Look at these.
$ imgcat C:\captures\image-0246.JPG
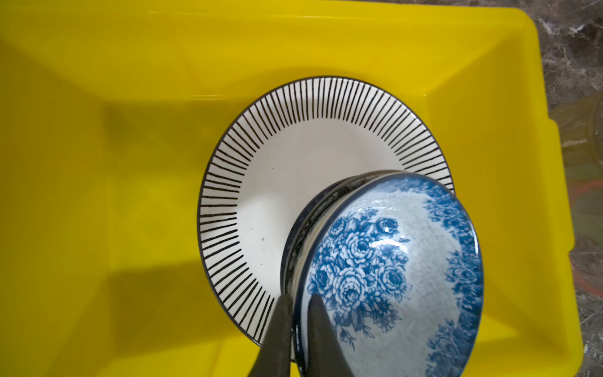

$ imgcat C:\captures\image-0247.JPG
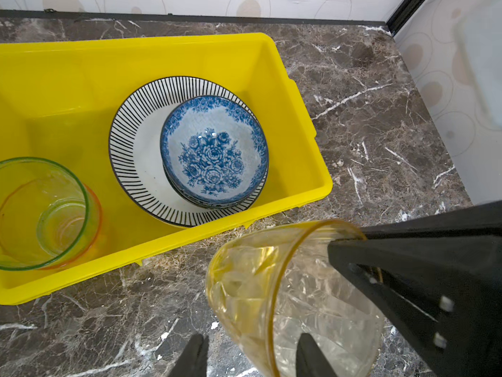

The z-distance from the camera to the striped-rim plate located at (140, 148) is 31.5 centimeters.
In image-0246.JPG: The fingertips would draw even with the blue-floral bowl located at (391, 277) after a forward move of 3.4 centimeters.
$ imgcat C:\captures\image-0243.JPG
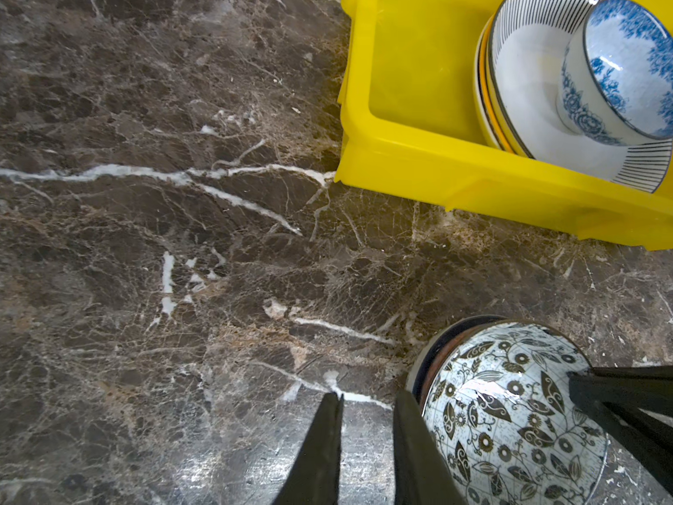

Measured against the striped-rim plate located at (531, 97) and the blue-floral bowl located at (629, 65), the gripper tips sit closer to the striped-rim plate.
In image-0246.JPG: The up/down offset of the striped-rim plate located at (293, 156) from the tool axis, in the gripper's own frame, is 3.0 centimeters up.
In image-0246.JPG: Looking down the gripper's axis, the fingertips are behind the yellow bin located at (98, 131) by 12.7 centimeters.
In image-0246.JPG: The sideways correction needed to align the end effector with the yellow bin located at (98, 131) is 17.4 centimeters to the left.
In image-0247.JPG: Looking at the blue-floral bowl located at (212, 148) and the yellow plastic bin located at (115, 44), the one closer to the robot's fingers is the blue-floral bowl.
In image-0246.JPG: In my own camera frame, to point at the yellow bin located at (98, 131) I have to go up.
